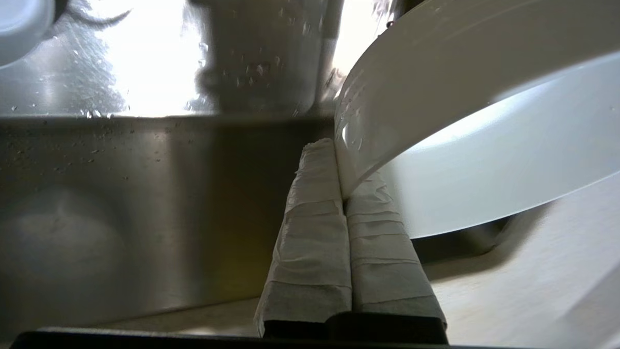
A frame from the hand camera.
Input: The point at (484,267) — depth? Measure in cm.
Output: 24.9cm
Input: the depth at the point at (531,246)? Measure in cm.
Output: 24.9cm
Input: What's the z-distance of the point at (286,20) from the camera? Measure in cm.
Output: 31.5cm
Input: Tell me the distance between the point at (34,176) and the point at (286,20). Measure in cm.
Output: 27.3cm
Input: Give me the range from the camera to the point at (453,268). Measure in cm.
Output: 24.4cm
